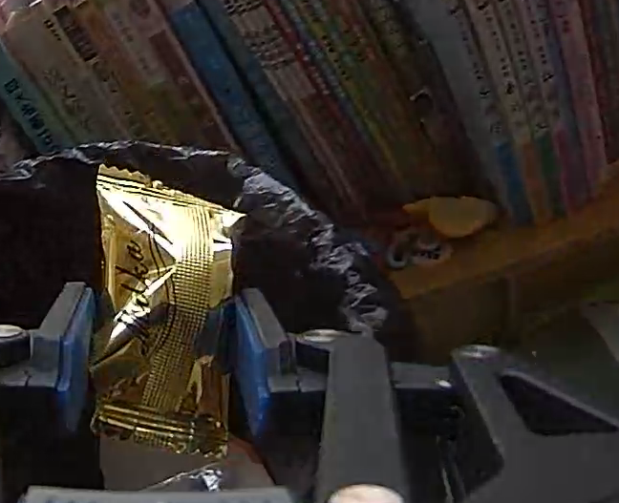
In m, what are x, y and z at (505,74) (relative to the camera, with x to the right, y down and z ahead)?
(0.112, -0.093, 0.379)

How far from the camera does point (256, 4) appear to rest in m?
0.383

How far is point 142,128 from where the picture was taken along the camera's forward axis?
406 mm

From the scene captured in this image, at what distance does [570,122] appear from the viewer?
0.412 metres

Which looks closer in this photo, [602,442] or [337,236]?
[602,442]

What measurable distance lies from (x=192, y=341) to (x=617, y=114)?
1.307 ft

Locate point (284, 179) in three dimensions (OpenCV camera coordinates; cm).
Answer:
(-1.6, -4.5, 44.8)

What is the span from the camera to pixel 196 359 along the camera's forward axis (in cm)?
12.6

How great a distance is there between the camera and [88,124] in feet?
1.302

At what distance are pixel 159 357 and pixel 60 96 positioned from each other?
30.0 centimetres

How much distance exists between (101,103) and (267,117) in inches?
3.94

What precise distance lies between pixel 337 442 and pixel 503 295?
39.6cm

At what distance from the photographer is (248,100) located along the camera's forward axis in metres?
0.413

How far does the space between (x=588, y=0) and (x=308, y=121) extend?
0.622 ft

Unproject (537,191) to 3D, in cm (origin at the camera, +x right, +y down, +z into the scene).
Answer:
(14.4, -3.3, 43.1)

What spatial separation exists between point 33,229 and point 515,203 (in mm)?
287

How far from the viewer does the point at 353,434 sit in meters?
0.075

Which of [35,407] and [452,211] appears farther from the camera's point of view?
[452,211]

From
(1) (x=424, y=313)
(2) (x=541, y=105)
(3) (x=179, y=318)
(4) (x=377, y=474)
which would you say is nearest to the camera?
(4) (x=377, y=474)

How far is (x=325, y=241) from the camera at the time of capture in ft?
0.856

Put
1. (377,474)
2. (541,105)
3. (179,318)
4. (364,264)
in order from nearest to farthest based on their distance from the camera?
(377,474) < (179,318) < (364,264) < (541,105)

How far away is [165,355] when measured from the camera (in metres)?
0.125

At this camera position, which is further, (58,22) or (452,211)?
(452,211)
